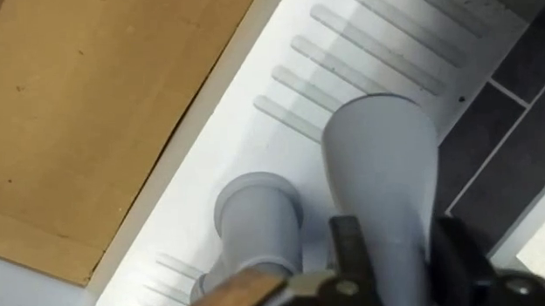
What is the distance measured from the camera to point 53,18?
402 millimetres

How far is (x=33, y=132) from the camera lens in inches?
16.77

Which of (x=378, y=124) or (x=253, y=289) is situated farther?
(x=378, y=124)

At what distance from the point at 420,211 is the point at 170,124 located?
288 mm

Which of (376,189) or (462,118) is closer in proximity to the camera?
(376,189)

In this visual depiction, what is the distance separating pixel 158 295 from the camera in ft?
1.235

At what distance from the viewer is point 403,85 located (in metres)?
0.341

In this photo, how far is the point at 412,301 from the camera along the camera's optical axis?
0.479 feet

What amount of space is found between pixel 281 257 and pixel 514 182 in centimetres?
11.0

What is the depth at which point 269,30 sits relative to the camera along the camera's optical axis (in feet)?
1.072

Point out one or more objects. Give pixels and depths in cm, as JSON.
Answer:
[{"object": "white sink basin", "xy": [88, 51], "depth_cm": 41.3}]

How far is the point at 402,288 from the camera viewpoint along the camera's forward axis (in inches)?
5.82

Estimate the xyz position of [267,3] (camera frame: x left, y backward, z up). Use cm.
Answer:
(0.2, -36.0, 8.2)

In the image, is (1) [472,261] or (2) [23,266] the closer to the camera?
(1) [472,261]

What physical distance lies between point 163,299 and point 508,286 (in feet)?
0.928

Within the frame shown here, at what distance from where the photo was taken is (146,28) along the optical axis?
414mm

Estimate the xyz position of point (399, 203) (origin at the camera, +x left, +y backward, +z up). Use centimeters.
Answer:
(-3.5, -17.3, -1.4)
